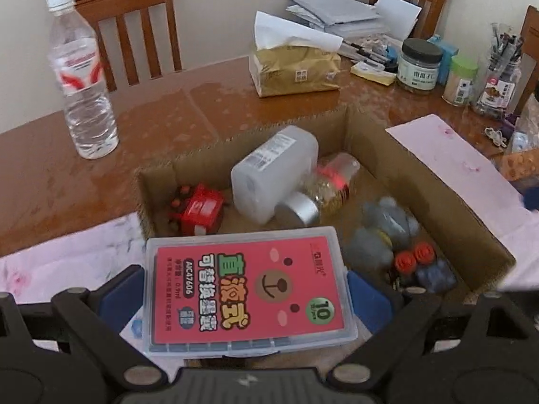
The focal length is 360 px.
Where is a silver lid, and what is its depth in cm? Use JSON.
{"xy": [298, 210], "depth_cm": 29.9}
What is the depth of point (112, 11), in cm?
96.3
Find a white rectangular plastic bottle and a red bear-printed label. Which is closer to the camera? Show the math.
White rectangular plastic bottle: pixel (275, 171), depth: about 31.0 cm
Red bear-printed label: pixel (252, 293), depth: about 13.6 cm
Compare the depths: 13.6 < 31.0
Closer: red bear-printed label
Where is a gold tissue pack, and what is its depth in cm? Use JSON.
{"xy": [295, 69], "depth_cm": 50.4}
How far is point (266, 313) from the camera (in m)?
0.131
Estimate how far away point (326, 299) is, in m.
0.134
